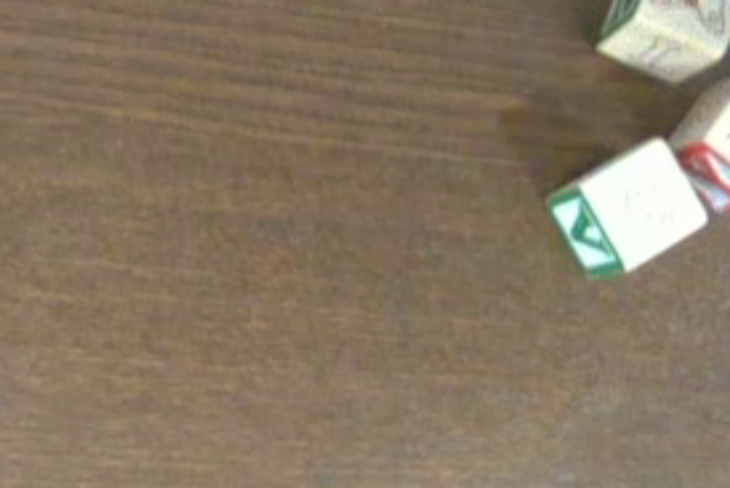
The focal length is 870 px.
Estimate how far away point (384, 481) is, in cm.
27.9
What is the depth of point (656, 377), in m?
0.287
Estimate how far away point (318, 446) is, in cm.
27.7
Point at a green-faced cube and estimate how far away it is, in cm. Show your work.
Pixel: (627, 209)
Opposite edges: (568, 244), (685, 179)
Apparent size = √((685 − 568)² + (244 − 179)²) = 134 px
Real size ≈ 3.9 cm
Depth = focal length × real size / apparent size = 870 × 3.9 / 134 = 25.3 cm
